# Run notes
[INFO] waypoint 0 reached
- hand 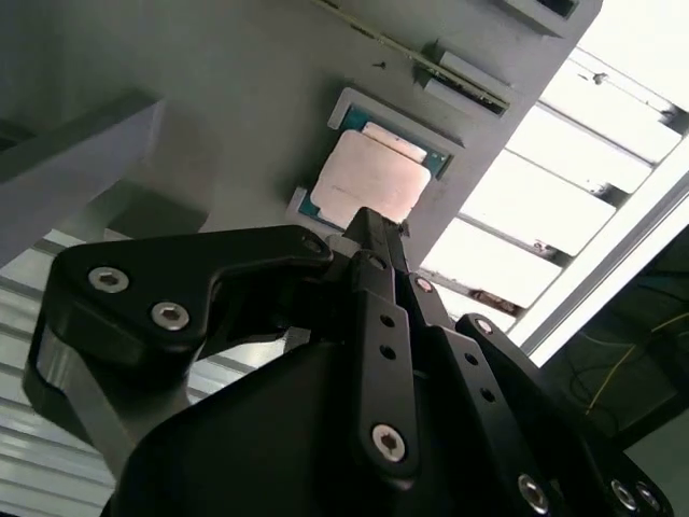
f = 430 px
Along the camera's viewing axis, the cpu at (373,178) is 7.2 in out.
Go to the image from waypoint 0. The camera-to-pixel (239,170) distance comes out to 7.9 in.
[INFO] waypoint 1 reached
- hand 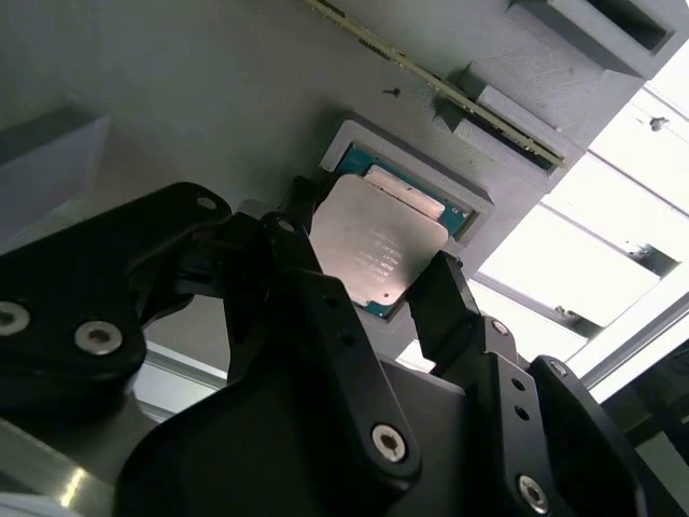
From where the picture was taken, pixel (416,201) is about 5.5 in away.
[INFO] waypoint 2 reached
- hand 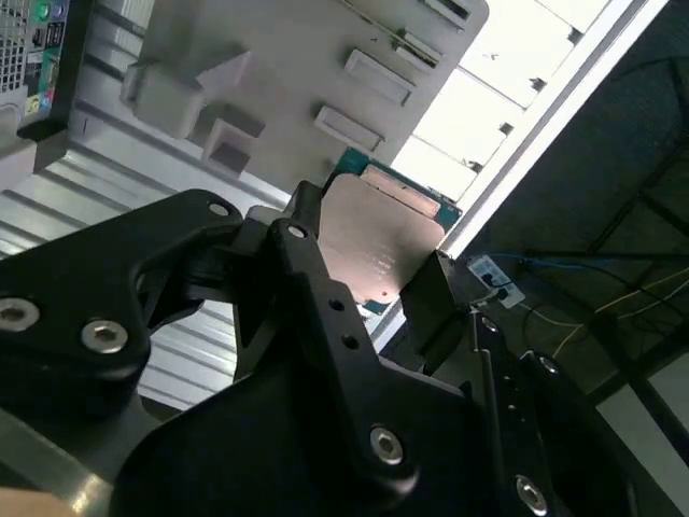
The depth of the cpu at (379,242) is 5.9 in.
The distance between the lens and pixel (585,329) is 59.4 in.
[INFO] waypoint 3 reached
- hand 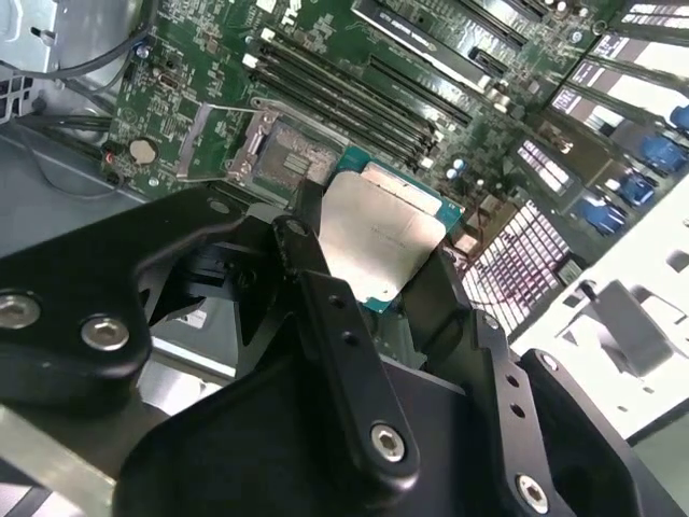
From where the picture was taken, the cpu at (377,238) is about 5.9 in away.
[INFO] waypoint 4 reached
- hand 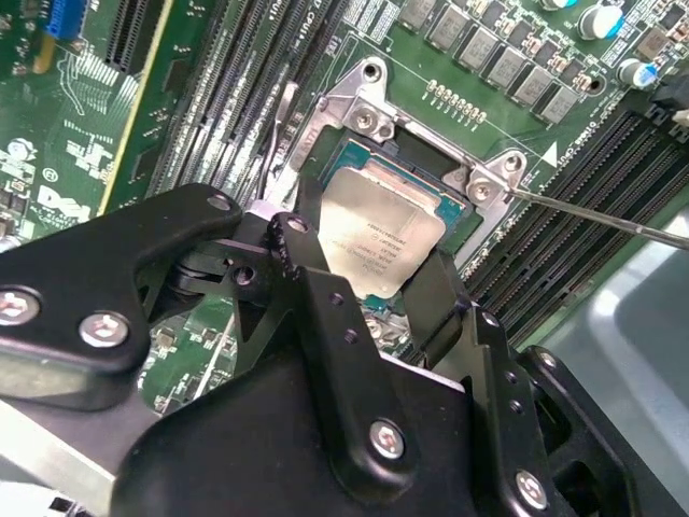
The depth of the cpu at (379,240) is 5.9 in.
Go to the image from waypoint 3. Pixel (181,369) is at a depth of 10.5 in.
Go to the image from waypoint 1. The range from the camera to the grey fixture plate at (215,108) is 5.4 in.
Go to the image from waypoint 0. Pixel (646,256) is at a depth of 8.6 in.
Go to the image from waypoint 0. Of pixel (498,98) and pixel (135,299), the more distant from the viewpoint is pixel (498,98).
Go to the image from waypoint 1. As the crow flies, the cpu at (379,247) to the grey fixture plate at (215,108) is 2.8 in.
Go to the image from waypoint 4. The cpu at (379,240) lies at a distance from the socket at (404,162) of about 1.1 in.
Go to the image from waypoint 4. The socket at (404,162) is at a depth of 5.7 in.
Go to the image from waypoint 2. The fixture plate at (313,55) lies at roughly 12.8 in from the camera.
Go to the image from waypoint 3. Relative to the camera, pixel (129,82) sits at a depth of 12.6 in.
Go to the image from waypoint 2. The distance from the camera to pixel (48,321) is 2.4 in.
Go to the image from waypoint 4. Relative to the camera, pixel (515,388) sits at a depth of 3.7 in.
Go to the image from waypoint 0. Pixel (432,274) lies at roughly 9.2 in from the camera.
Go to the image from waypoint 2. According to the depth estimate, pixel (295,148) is 14.3 in from the camera.
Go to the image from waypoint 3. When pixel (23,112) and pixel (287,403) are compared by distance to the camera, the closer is pixel (287,403).
